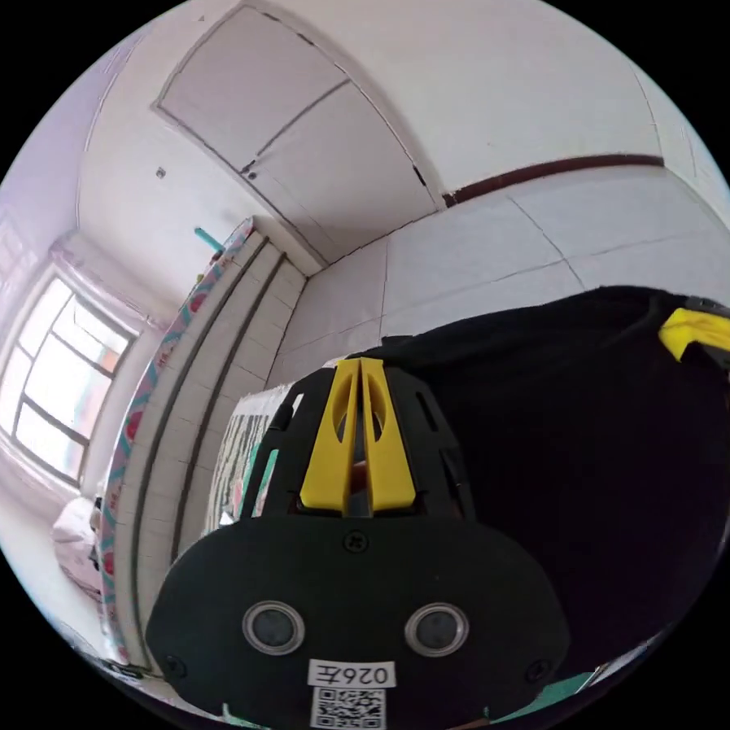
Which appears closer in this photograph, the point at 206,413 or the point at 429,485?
the point at 429,485

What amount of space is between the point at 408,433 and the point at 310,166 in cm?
193.6

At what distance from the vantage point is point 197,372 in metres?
1.193

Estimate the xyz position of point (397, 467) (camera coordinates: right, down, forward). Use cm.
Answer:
(1.1, 3.4, 7.1)

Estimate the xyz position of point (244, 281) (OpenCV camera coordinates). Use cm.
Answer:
(-91.9, -64.2, 154.9)

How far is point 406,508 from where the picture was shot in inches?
2.43

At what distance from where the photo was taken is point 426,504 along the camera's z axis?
60 mm

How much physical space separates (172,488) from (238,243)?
177.3 centimetres

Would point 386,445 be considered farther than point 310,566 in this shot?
Yes

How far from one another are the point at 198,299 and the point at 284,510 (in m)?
1.654

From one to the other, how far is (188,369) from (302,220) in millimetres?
1426

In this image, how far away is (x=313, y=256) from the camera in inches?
75.50

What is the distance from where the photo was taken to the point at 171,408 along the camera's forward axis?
101.9 centimetres

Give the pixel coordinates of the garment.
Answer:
(588, 456)

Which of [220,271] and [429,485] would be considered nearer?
[429,485]

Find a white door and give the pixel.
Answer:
(296, 124)

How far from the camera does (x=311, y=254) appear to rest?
74.85 inches

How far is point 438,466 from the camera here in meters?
0.071

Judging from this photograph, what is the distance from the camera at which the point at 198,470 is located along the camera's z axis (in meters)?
1.074
